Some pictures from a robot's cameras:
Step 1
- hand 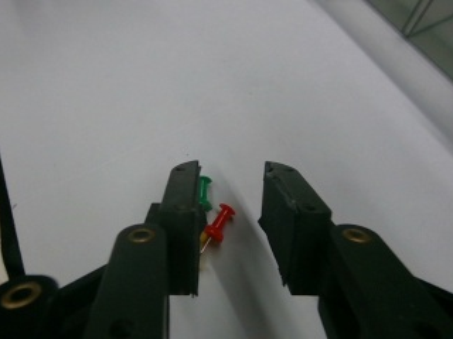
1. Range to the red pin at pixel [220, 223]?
about 0.122 m
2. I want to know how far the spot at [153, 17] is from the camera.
about 0.170 m
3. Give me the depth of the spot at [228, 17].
about 0.167 m
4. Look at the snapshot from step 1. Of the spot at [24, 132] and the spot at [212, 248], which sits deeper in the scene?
the spot at [24, 132]
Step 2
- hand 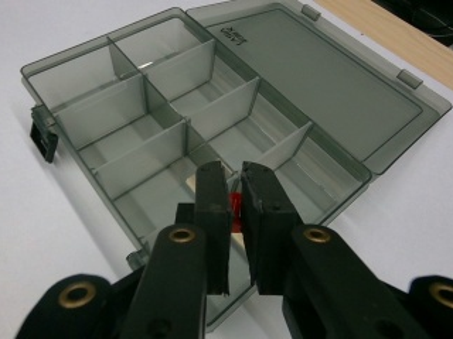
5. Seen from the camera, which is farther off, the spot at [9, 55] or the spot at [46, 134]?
the spot at [9, 55]
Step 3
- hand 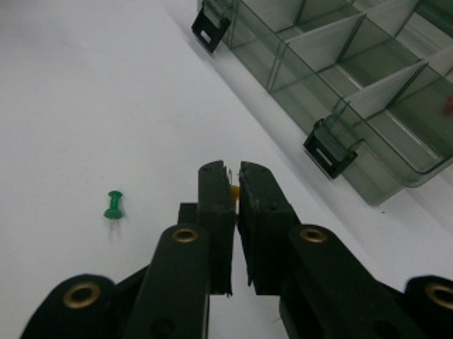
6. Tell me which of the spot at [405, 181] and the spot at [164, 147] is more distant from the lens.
the spot at [164, 147]
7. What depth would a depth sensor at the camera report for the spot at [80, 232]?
about 0.150 m
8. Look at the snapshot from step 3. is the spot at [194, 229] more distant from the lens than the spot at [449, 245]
no
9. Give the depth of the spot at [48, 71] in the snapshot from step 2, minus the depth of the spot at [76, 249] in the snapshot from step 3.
0.054 m
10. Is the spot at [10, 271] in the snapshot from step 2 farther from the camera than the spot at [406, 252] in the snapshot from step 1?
yes
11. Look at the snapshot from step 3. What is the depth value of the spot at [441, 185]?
about 0.190 m
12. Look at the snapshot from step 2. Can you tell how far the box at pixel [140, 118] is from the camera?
about 0.231 m
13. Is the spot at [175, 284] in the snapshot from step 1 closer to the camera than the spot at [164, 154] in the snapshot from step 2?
yes
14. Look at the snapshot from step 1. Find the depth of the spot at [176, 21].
about 0.168 m
